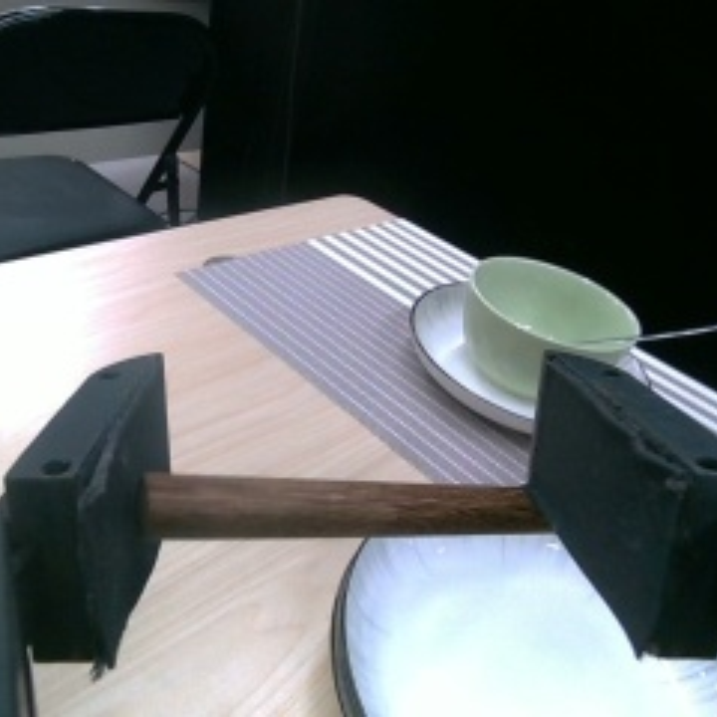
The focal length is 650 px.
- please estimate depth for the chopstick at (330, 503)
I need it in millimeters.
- 91 millimeters
